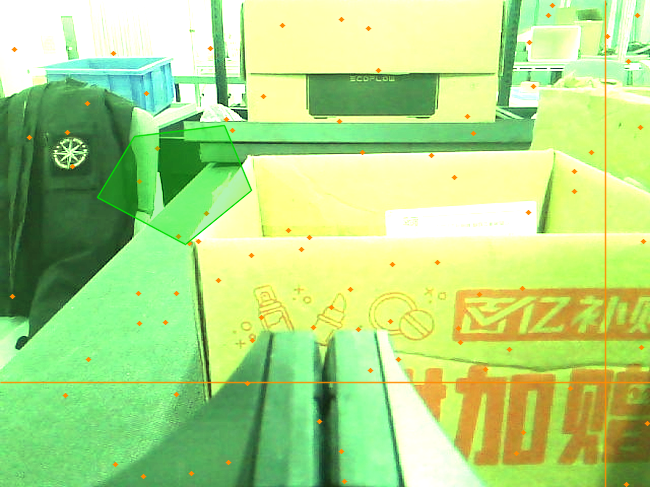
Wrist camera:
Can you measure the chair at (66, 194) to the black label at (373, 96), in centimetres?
Straight line: 67.7 cm.
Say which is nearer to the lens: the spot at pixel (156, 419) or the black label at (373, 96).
The nearer one is the spot at pixel (156, 419).
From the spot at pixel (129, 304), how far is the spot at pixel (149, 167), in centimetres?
Best guess: 78.5 cm.
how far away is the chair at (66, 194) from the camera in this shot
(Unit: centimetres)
Roughly 108.3 cm from the viewpoint.
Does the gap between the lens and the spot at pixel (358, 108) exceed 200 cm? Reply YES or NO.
NO
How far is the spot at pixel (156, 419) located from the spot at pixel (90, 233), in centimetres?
They're about 86.3 cm apart.
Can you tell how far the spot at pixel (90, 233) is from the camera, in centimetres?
It's about 109.0 cm away.
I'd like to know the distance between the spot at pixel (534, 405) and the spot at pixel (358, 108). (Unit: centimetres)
80.1 cm or so.
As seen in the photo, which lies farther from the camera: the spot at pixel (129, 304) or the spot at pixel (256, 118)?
The spot at pixel (256, 118) lies farther out.
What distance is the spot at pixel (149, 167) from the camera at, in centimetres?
Maybe 119.2 cm.
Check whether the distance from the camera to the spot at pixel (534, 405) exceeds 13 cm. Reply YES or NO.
YES
